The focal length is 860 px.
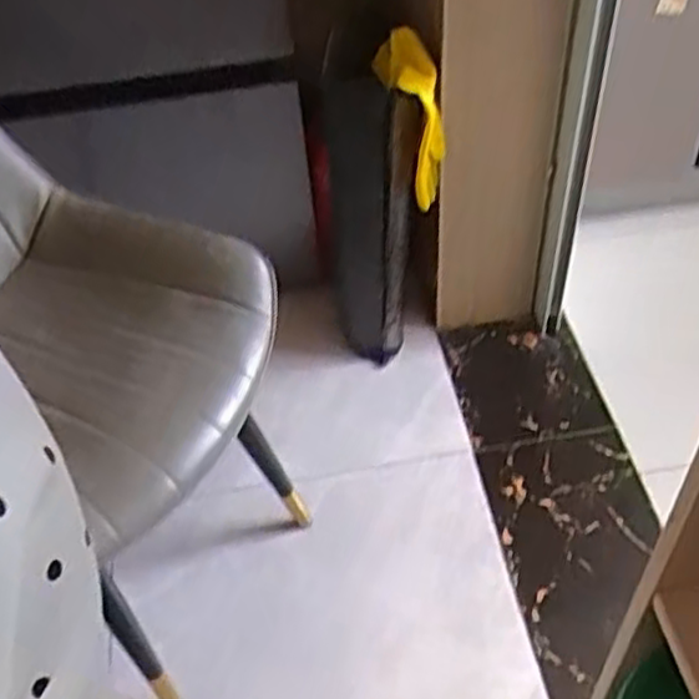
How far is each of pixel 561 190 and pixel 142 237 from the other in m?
0.79

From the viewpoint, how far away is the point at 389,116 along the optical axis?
135.4 cm

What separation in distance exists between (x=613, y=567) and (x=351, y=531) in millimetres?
439

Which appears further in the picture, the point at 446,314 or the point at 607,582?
the point at 446,314

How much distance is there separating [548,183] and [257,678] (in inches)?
39.04

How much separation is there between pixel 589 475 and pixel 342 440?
45.3 cm

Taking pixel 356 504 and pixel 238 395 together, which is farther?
pixel 356 504

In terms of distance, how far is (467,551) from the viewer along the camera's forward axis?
133.5cm

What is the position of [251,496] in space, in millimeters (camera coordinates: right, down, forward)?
(-165, 246, 1438)

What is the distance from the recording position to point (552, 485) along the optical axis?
4.958 ft

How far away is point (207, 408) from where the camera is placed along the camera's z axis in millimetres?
1053

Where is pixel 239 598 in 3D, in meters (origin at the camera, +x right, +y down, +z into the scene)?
(-0.176, 0.401, 1.372)

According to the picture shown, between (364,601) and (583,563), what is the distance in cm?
38.9

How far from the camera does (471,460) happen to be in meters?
1.54

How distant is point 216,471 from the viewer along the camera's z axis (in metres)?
1.45

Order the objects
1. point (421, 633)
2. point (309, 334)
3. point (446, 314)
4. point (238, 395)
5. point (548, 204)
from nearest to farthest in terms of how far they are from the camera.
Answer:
point (238, 395)
point (421, 633)
point (548, 204)
point (309, 334)
point (446, 314)

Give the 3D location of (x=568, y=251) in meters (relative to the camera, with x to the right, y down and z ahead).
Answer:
(0.435, -0.194, 1.719)

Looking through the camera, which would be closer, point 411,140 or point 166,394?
point 166,394

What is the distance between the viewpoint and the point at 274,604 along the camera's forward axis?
4.384 ft

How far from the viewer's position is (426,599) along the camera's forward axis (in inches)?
51.04

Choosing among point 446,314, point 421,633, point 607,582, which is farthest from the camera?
point 446,314

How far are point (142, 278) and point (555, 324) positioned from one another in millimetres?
946

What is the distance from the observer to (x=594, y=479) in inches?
59.06
